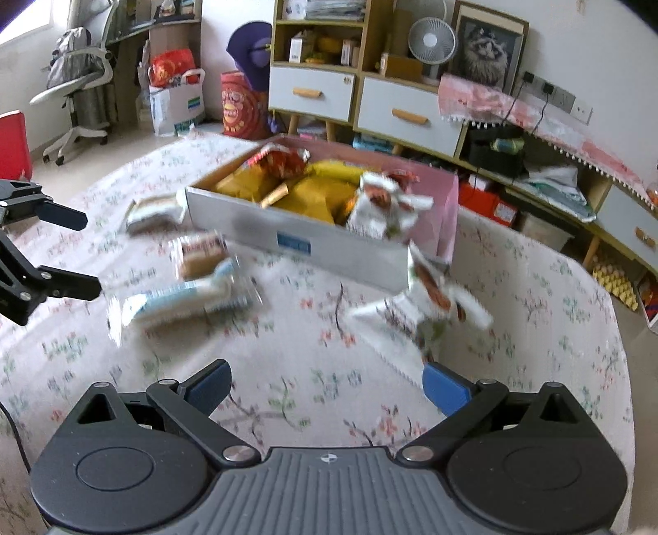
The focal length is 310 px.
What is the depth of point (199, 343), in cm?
19.9
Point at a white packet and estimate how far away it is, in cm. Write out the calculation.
Position in the image: (385, 212)
Edges: (357, 200), (417, 219)
Size in pixels = sqrt((417 - 357)^2 + (219 - 200)^2) = 63 px
Physical size: about 5.2 cm
Distance = focal length * physical size / size in pixels = 310 * 5.2 / 63 = 25.6 cm
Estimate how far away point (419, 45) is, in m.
0.783
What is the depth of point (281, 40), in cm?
89.8
